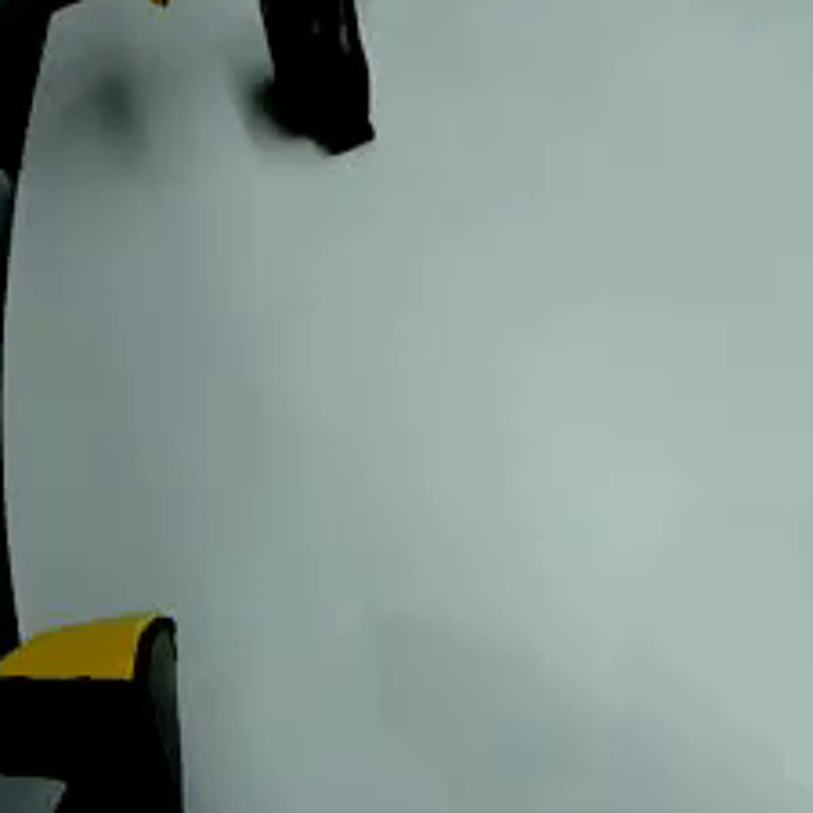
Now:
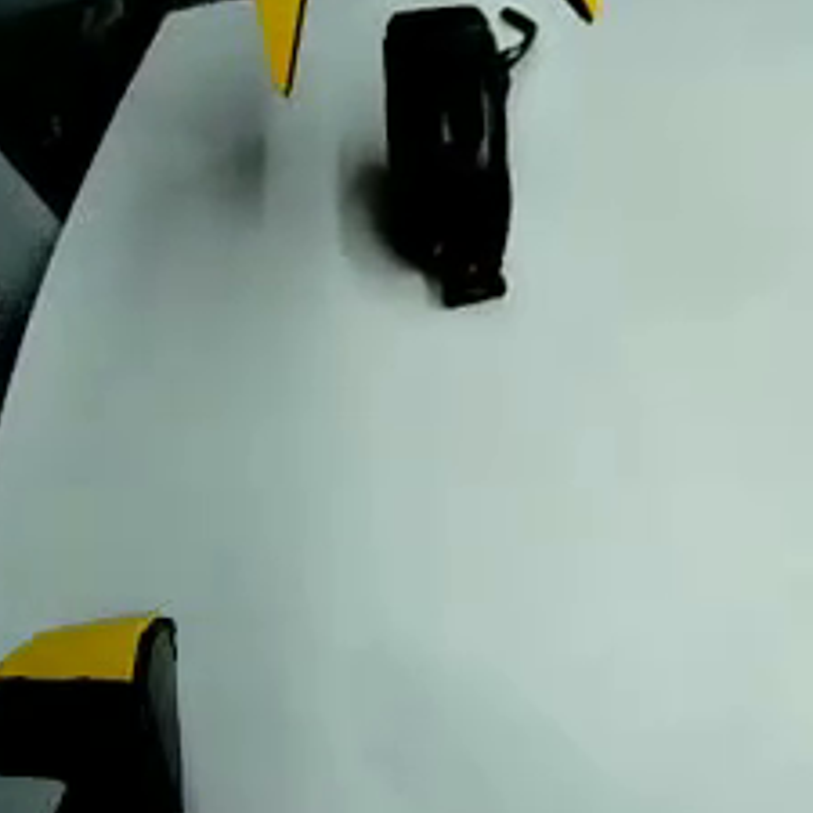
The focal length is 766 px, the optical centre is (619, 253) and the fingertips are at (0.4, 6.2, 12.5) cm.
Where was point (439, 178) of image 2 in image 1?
[313, 63]
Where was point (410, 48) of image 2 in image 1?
out of view
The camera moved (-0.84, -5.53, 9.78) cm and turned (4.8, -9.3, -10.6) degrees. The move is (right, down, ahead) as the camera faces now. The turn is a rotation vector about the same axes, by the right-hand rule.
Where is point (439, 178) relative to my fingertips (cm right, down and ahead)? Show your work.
Same point in image 1: (313, 63)
Lens distortion: too large to triangulate
Depth by eye ≈ 27.5 cm
Right of the camera = (x - centre x) · depth / focal length = (439 - 619) · 27.5 / 766 = -6.5 cm
Down from the camera = (y - centre y) · depth / focal length = (178 - 253) · 27.5 / 766 = -2.7 cm
Offset = (right, down, depth) - fingertips = (-6.5, -2.7, 27.5) - (0.4, 6.2, 12.5) = (-6.9, -8.9, 15.0) cm
Between the fingers? no
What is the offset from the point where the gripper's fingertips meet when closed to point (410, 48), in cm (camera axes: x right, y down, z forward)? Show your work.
Same point in image 1: out of view, so can't triangulate
Depth by eye ≈ 27.4 cm
Right of the camera ≈ -7.9 cm
Down from the camera ≈ -7.7 cm
Offset = (right, down, depth) - fingertips = (-7.9, -7.7, 27.4) - (0.4, 6.2, 12.5) = (-8.3, -13.9, 14.9) cm
Between the fingers? no
